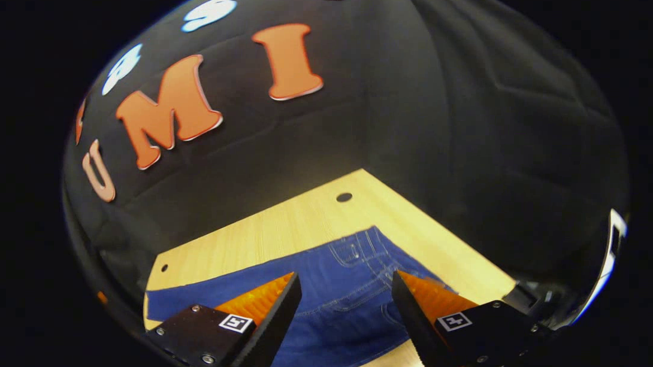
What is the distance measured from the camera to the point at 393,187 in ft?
2.90

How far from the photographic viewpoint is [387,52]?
53.4 centimetres

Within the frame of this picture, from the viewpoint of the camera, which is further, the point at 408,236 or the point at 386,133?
the point at 386,133

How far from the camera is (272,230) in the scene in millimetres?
567

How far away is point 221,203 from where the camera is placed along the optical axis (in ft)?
2.03

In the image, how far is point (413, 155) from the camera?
75.3cm

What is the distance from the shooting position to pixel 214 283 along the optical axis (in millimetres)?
394

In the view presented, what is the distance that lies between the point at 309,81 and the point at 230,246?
655 millimetres

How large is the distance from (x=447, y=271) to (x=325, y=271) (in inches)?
9.78

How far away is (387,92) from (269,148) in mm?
497

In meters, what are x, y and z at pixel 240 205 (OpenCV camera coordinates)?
(-0.316, 0.085, 0.651)

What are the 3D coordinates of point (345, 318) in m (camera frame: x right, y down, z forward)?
(0.027, 0.254, 0.245)

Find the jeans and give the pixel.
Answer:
(341, 284)

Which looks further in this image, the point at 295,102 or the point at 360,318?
the point at 295,102

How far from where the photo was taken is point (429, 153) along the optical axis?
67.4 centimetres

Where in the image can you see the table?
[317,218]

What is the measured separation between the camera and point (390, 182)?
0.87 m

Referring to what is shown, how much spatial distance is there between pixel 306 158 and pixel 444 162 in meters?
0.52

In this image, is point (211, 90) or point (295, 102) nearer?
point (211, 90)
